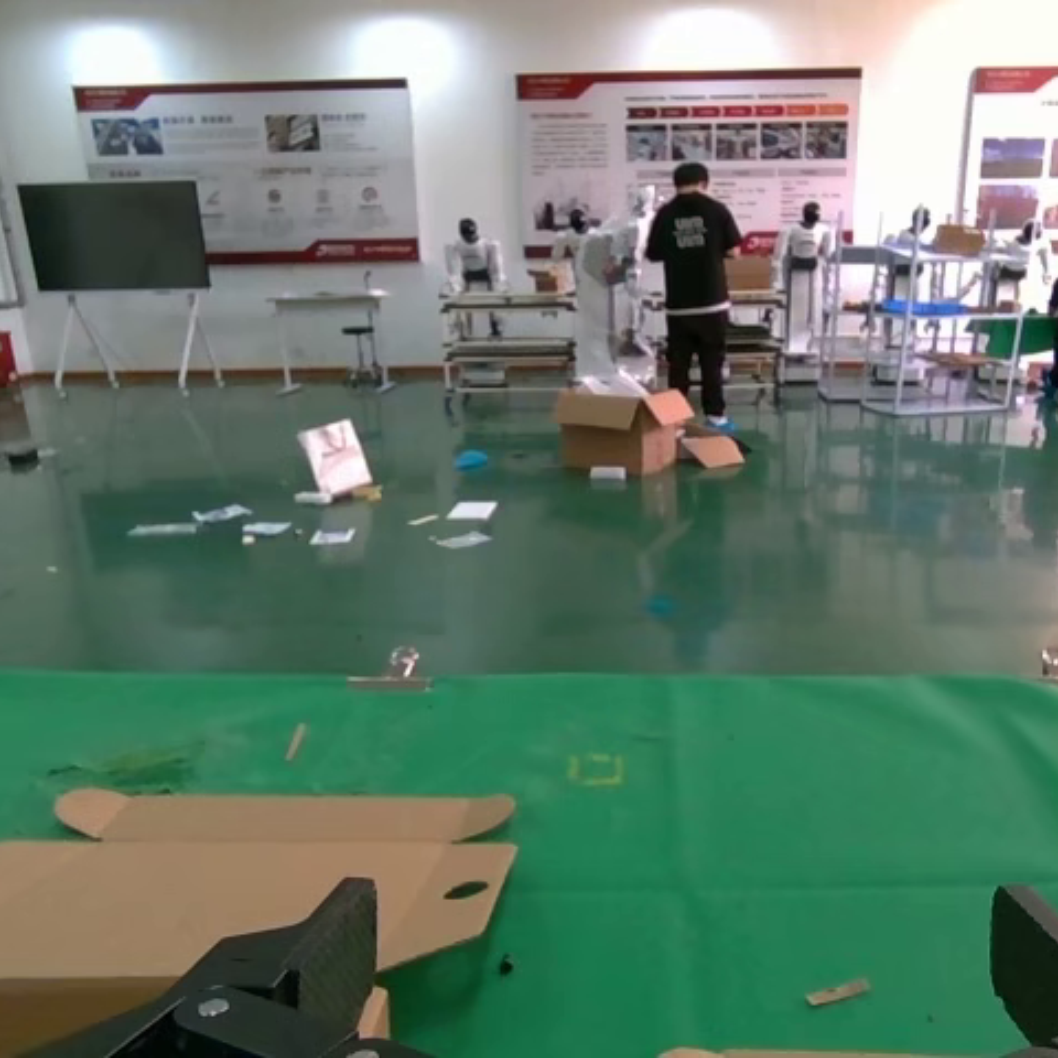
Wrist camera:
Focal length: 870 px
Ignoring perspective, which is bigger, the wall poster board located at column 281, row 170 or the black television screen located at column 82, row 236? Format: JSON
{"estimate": "wall poster board"}

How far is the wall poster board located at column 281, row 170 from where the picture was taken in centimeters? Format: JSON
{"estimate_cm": 682}

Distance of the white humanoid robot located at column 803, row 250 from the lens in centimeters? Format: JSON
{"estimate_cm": 693}

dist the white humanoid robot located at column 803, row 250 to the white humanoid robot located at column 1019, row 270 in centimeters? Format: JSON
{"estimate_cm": 164}

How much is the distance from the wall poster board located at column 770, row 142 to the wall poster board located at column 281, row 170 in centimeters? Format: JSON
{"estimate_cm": 397}

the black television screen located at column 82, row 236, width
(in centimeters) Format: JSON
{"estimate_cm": 79}

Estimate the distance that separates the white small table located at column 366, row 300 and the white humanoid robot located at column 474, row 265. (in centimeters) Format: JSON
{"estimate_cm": 96}

